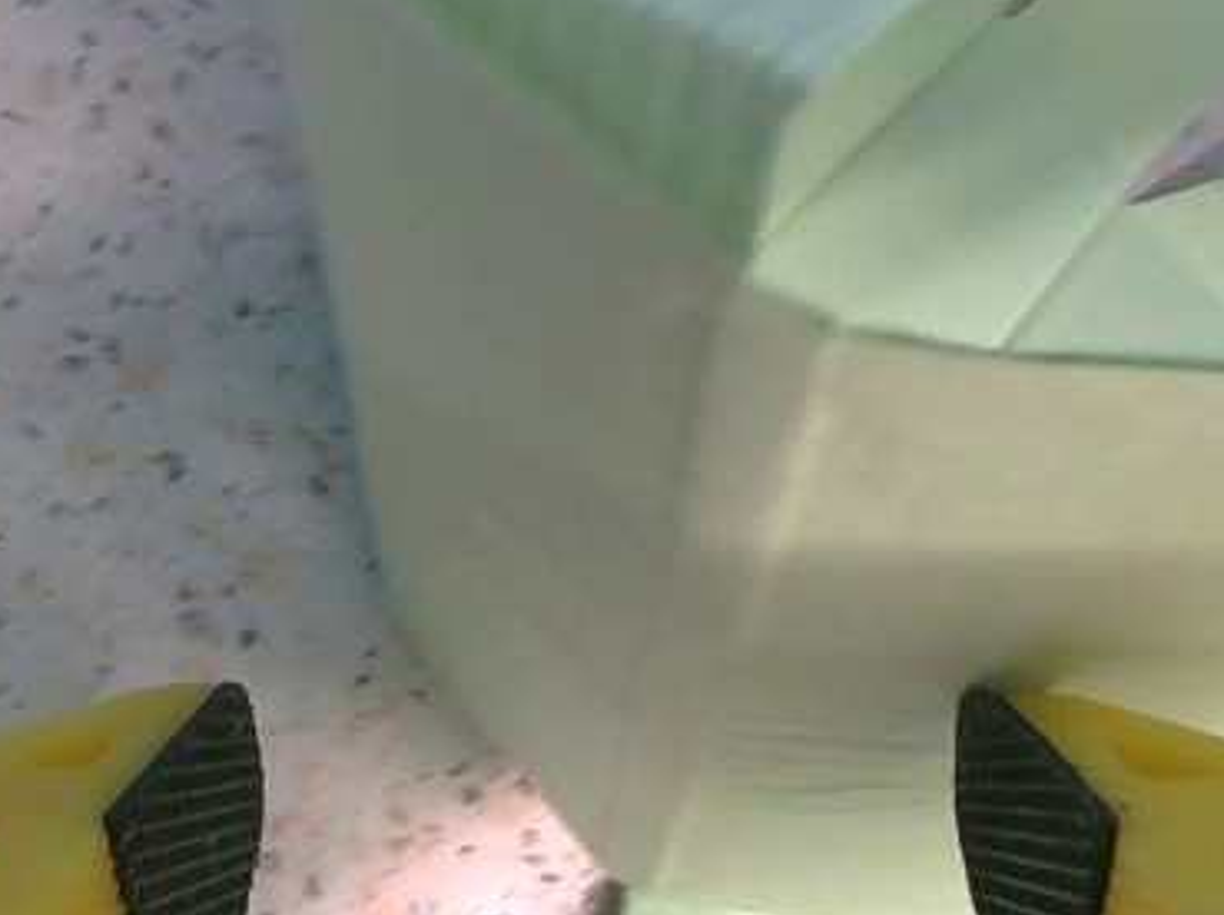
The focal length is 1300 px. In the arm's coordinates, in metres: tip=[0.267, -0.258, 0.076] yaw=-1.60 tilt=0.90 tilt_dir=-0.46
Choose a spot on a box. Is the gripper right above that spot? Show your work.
Box: at (628, 386)
Spot straight below the gripper: (355, 738)
Offset right in the picture ≈ -0.009 m (as if seen from straight overhead; perspective puts the point's pixel right of the landing spot)
Offset up in the picture ≈ 0.023 m
Picture right, in the arm's axes = (cos(yaw), sin(yaw)) = (cos(-1.60), sin(-1.60)) = (-0.029, -1.000)
Picture up, in the arm's axes = (-sin(yaw), cos(yaw)) = (1.000, -0.029)
Move = offset right × picture right + offset up × picture up = -0.009 × (-0.029, -1.000) + 0.023 × (1.000, -0.029) = (0.023, 0.008) m
Target = tip + move = (0.267, -0.258) + (0.023, 0.008) = (0.290, -0.250) m
Distance to move = √(0.023² + 0.008²) = 0.024 m
Lined up (within 0.02 m)? 0.024 ≥ 0.02, so no
